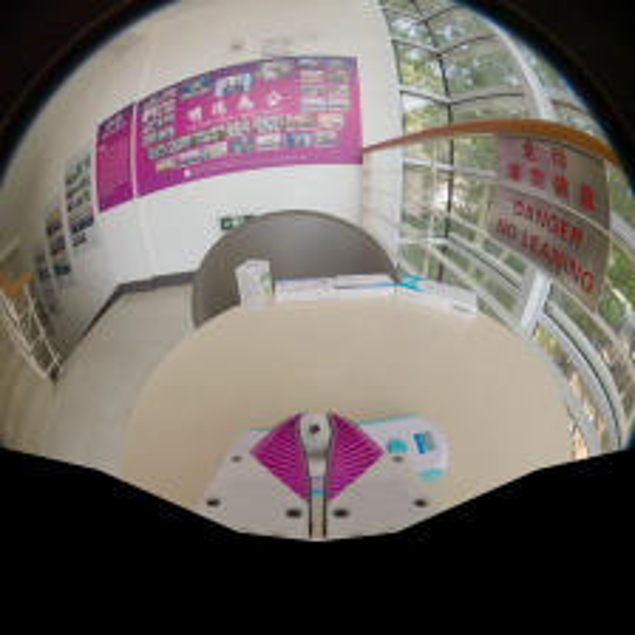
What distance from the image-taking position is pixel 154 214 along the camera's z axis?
1922 mm

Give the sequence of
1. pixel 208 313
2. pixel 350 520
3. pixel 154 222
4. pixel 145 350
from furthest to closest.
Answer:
pixel 154 222, pixel 145 350, pixel 208 313, pixel 350 520

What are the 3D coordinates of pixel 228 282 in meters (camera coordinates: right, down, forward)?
(-0.351, -0.135, 0.924)

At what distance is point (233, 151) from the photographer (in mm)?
1705

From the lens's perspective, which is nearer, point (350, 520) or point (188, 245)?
point (350, 520)

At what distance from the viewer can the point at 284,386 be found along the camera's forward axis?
27.8cm

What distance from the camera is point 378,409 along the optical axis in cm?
24.6

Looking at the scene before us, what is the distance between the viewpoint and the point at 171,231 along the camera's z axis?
6.742 ft

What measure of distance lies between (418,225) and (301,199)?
1254 millimetres

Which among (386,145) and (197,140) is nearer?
(386,145)

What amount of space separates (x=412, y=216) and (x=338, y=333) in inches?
94.82

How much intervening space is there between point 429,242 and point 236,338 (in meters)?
0.918

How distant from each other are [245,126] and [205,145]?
0.396 meters

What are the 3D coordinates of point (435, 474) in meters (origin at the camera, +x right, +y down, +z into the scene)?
(0.101, 0.136, 0.162)

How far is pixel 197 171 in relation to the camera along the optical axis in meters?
1.760

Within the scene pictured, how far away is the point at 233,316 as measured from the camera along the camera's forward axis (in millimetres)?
408

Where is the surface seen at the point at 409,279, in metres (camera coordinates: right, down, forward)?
(0.178, -0.072, 0.454)

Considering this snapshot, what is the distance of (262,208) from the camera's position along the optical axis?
6.672 ft

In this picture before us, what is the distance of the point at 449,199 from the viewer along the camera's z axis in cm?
203.4

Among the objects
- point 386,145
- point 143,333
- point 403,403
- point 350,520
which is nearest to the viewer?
point 350,520

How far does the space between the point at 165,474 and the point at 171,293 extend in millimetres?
2498

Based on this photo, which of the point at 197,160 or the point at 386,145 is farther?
the point at 197,160

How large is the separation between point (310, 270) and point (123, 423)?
1311 mm
